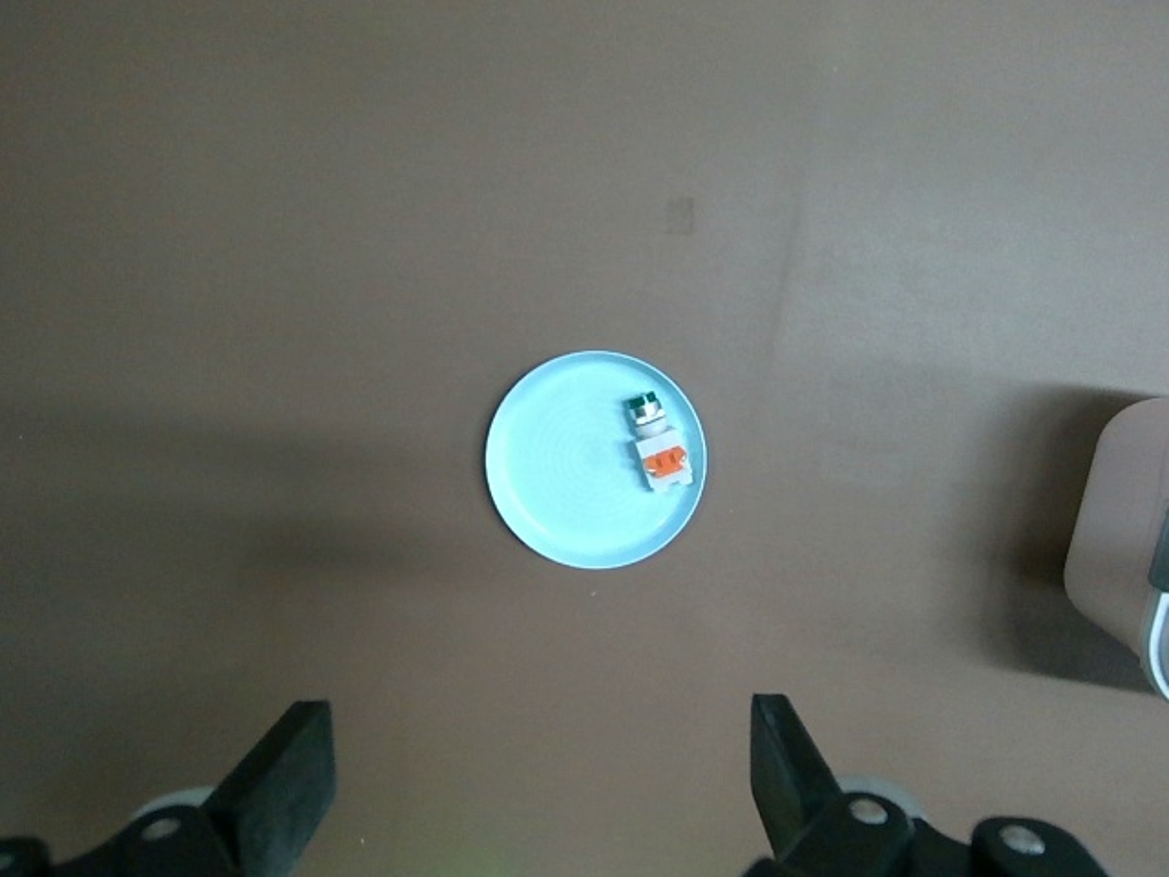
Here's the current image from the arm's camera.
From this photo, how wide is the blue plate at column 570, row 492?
about 7.2 inches
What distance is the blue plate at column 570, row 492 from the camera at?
about 23.9 inches
